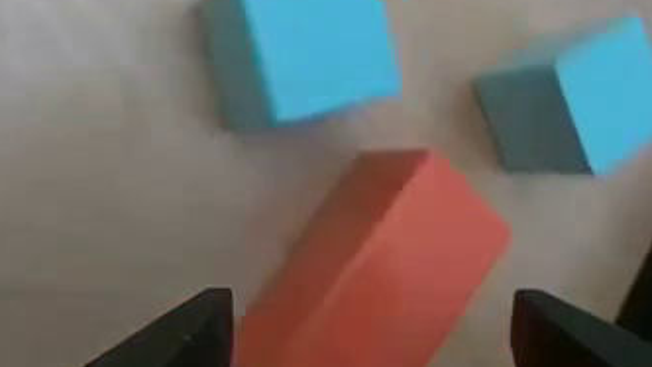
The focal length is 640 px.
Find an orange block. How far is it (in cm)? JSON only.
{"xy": [350, 318], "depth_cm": 12.5}
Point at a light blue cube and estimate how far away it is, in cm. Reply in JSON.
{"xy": [301, 48], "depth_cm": 11.6}
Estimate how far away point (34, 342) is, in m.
0.131
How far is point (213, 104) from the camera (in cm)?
14.1
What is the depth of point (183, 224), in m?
0.141
